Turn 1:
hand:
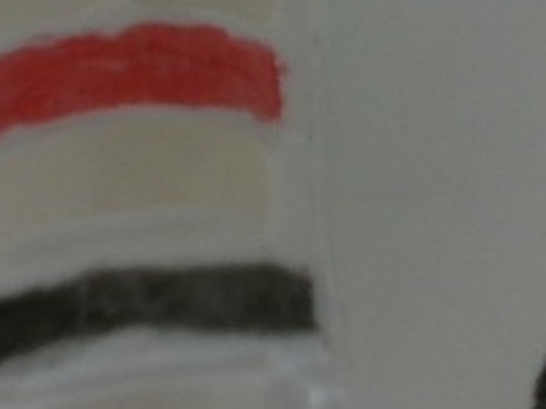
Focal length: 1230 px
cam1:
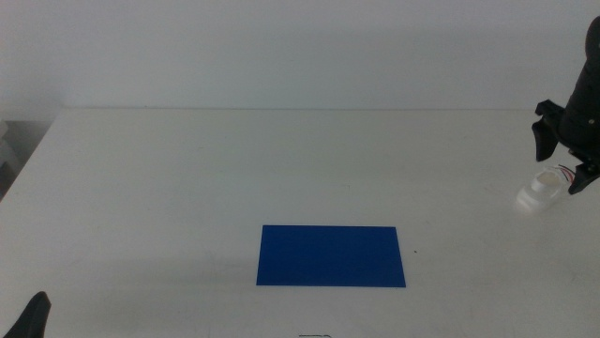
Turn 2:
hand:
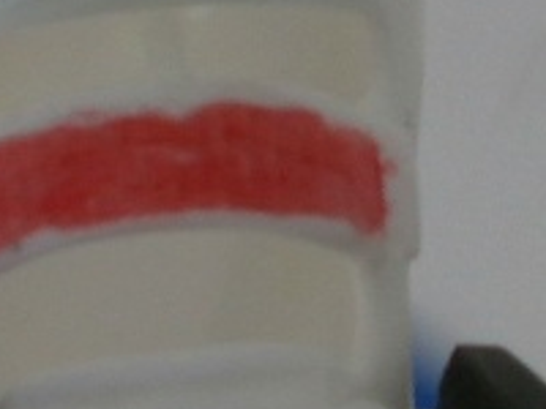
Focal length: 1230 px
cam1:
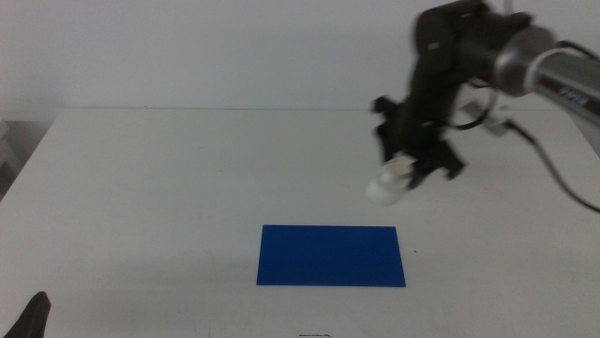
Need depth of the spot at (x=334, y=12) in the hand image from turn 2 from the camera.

Depth: 10.2cm.

